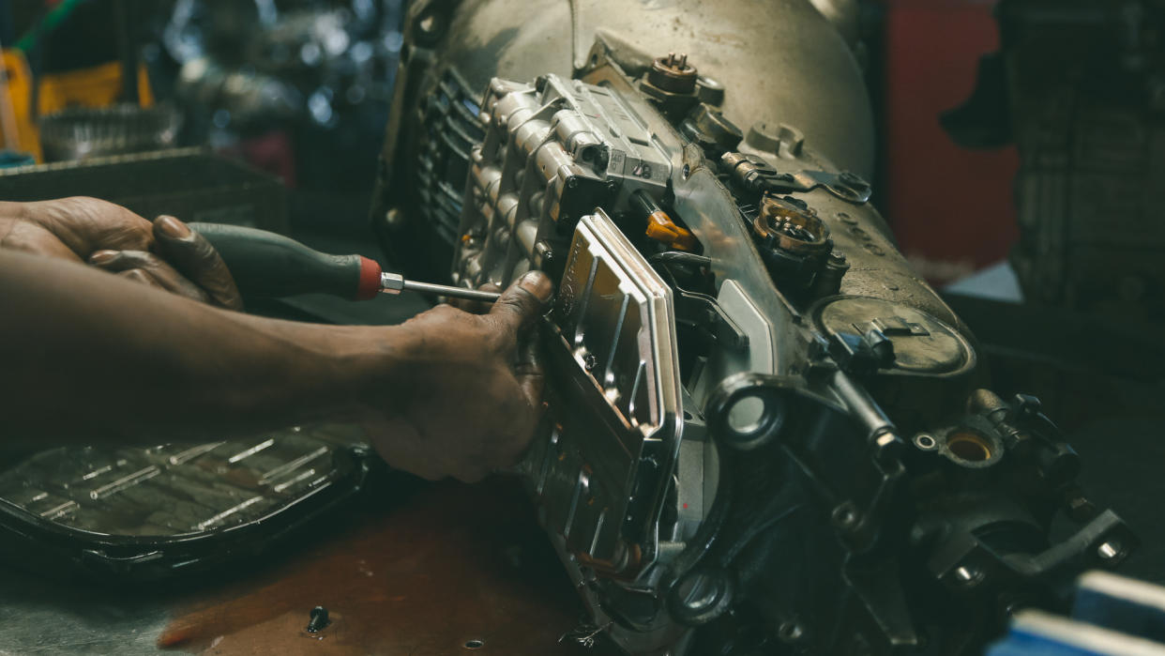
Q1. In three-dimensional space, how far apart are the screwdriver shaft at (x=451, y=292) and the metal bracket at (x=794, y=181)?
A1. 21.3 cm.

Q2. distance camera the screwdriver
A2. 84.0 cm.

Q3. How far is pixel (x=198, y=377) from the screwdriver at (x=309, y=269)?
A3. 17.3 cm.

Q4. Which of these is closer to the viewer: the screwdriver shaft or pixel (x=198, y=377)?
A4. Pixel (x=198, y=377).

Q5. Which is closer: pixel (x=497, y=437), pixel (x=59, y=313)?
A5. Pixel (x=59, y=313).

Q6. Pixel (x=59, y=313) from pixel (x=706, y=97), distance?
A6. 46.4 cm.

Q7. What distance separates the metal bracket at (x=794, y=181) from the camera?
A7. 83.2 cm.

